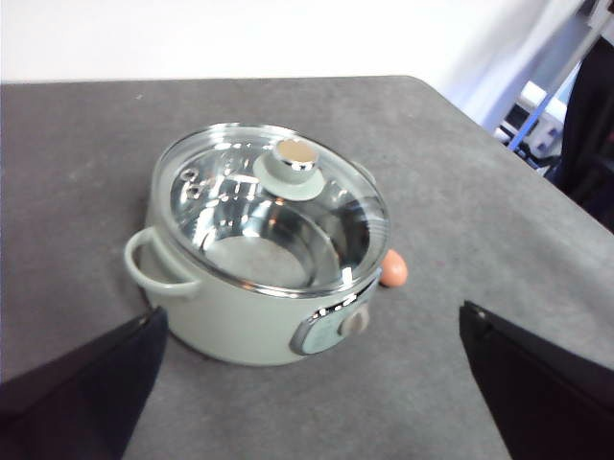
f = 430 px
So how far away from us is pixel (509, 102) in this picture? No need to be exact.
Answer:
Approx. 158 centimetres
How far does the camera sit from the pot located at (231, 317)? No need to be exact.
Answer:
Approx. 37 centimetres
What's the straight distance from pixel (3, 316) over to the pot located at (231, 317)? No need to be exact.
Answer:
Approx. 22 centimetres
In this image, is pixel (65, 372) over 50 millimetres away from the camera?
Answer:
Yes
